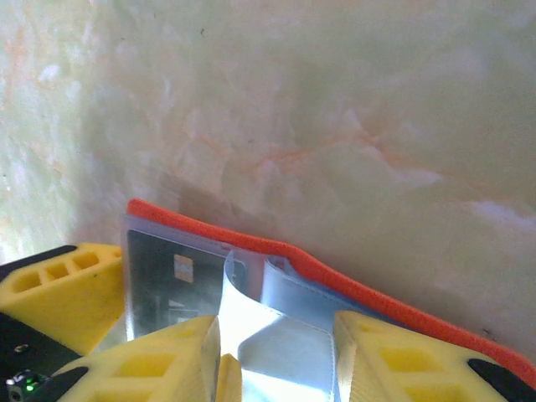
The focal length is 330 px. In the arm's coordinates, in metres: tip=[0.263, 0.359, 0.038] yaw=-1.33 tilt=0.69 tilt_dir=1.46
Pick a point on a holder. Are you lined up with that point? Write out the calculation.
Holder: at (335, 280)
Spot straight below the gripper: (309, 303)
Offset right in the image ~ 0.007 m
Offset up in the image ~ 0.009 m
Image right, in the arm's axes = (cos(yaw), sin(yaw)) = (cos(-1.33), sin(-1.33)) = (0.238, -0.971)
Image up, in the arm's axes = (-sin(yaw), cos(yaw)) = (0.971, 0.238)
Move = offset right * image right + offset up * image up = 0.007 * (0.238, -0.971) + 0.009 * (0.971, 0.238) = (0.010, -0.005) m
Goal = tip + move = (0.263, 0.359) + (0.010, -0.005) = (0.273, 0.354) m
Length of the move = sqrt(0.010**2 + (-0.005)**2) = 0.011 m
Lined up (within 0.02 m)? 0.011 < 0.02, so yes
